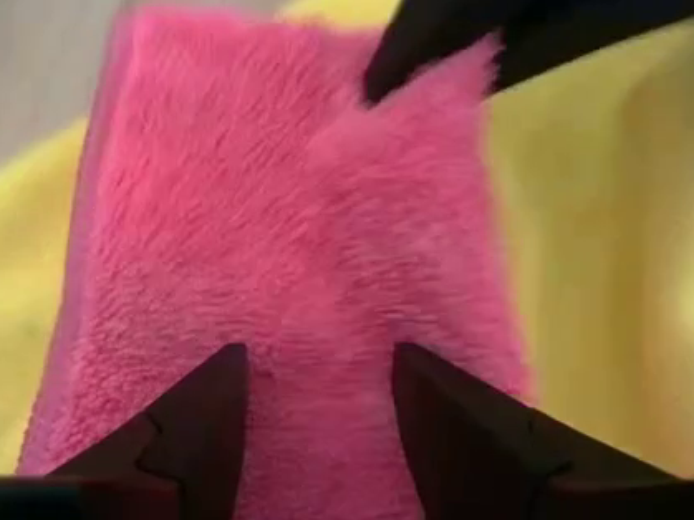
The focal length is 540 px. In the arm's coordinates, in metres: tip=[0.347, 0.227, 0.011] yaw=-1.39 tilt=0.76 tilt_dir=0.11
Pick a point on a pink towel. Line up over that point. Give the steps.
Pink towel: pixel (284, 229)
Going straight down, the gripper lands at: (329, 362)
Error right in the image ≈ -0.009 m
Error up in the image ≈ 0.027 m
Image right, in the arm's axes = (cos(yaw), sin(yaw)) = (cos(-1.39), sin(-1.39)) = (0.180, -0.984)
Image up, in the arm's axes = (-sin(yaw), cos(yaw)) = (0.984, 0.180)
Move = error right × image right + error up × image up = -0.009 × (0.180, -0.984) + 0.027 × (0.984, 0.180) = (0.025, 0.014) m
Target = tip + move = (0.347, 0.227) + (0.025, 0.014) = (0.372, 0.241) m
Length of the move = √(0.025² + 0.014²) = 0.029 m
Lined up already (within 0.02 m)? 0.029 ≥ 0.02, so no
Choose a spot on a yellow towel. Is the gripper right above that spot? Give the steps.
Yellow towel: pixel (648, 153)
Going straight down, the gripper lands at: (329, 362)
Error right in the image ≈ 0.090 m
Error up in the image ≈ 0.059 m
Image right, in the arm's axes = (cos(yaw), sin(yaw)) = (cos(-1.39), sin(-1.39)) = (0.180, -0.984)
Image up, in the arm's axes = (-sin(yaw), cos(yaw)) = (0.984, 0.180)
Move = error right × image right + error up × image up = 0.090 × (0.180, -0.984) + 0.059 × (0.984, 0.180) = (0.074, -0.078) m
Target = tip + move = (0.347, 0.227) + (0.074, -0.078) = (0.421, 0.149) m
Length of the move = √(0.074² + (-0.078)²) = 0.108 m
Lined up (within 0.02 m)? 0.108 ≥ 0.02, so no
